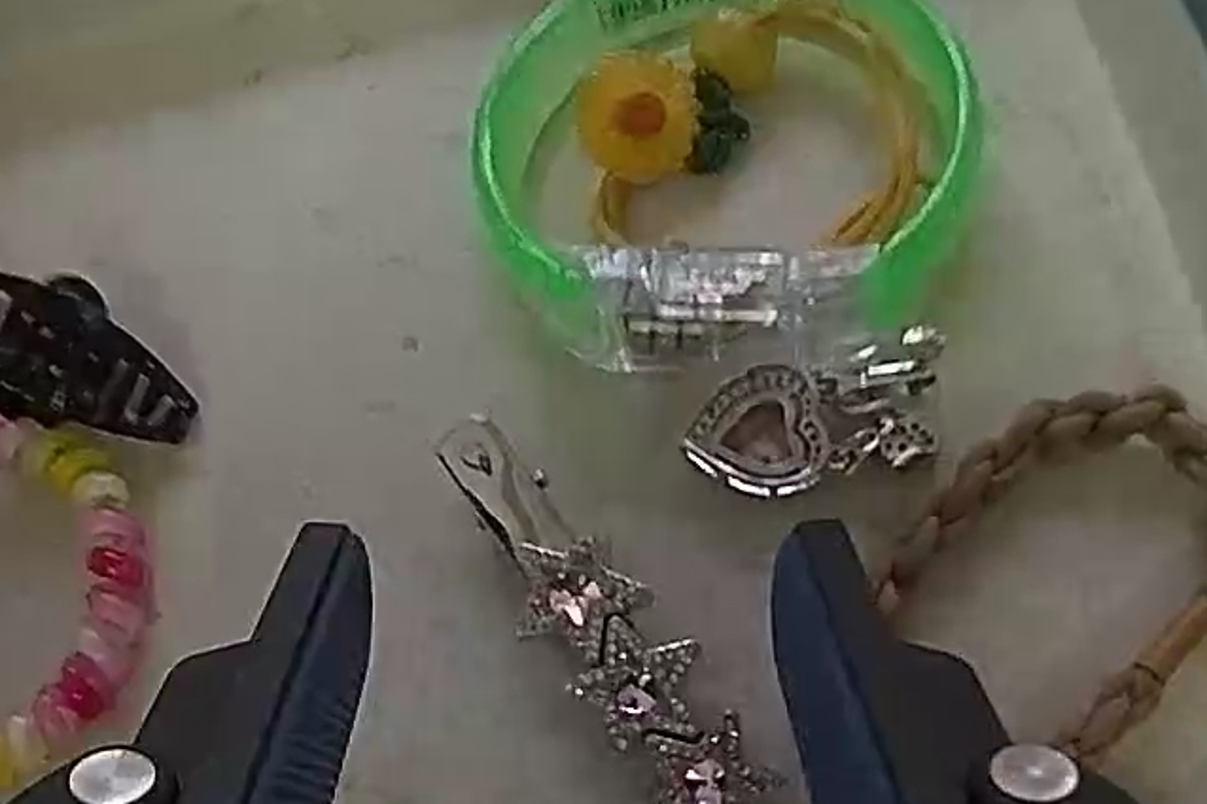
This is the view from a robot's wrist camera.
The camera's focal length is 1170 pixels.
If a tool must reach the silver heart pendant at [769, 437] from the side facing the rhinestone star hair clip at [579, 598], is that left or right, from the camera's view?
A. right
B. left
B
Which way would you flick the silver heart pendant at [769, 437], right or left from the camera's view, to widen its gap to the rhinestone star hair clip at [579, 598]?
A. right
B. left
A
